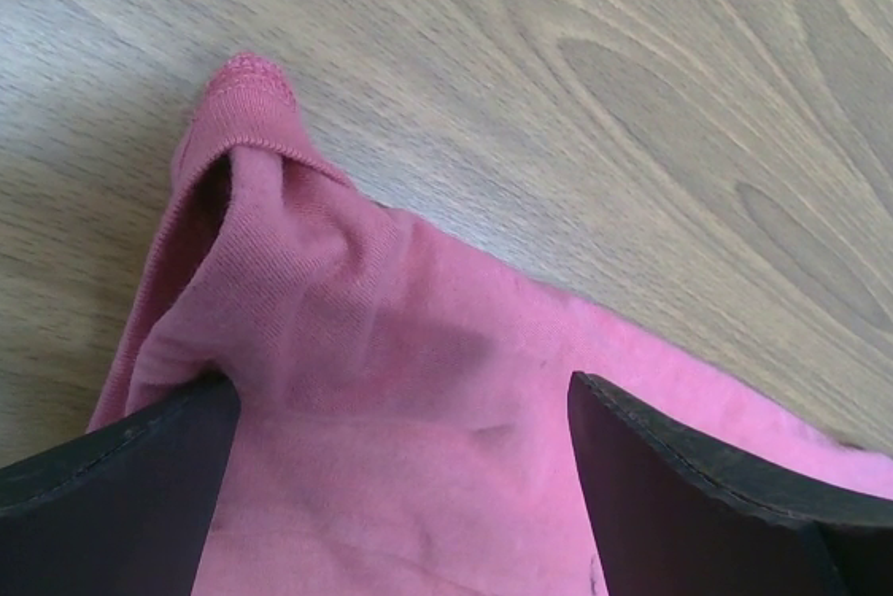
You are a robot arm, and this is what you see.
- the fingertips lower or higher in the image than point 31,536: higher
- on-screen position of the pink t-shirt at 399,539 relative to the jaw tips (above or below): below
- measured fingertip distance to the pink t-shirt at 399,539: 2.4 inches
